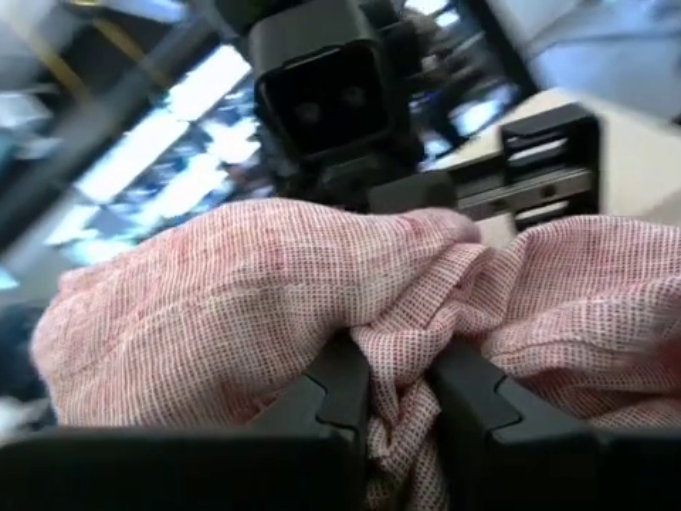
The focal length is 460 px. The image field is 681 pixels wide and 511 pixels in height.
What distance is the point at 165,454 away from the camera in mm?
35

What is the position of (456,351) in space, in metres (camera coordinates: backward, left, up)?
(-0.083, -0.021, -0.017)

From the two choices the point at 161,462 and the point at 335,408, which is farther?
the point at 335,408

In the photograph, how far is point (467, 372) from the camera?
74mm

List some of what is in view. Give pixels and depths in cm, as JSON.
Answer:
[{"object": "pink garment", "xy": [405, 354], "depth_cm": 7.8}]

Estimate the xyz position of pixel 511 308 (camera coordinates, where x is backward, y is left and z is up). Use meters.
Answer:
(-0.094, -0.035, -0.011)

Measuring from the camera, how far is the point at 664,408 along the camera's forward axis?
88 mm

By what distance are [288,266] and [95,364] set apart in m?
0.047

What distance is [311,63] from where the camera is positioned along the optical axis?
0.152 m

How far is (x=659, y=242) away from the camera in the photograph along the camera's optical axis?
0.089 metres

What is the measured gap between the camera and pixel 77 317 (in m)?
0.101

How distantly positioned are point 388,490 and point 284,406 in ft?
0.076

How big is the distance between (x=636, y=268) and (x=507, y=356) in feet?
0.103

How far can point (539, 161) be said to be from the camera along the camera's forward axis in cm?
15.9

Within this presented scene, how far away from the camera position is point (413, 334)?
0.082 metres

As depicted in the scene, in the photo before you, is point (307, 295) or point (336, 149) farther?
point (336, 149)

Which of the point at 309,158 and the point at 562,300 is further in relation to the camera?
the point at 309,158
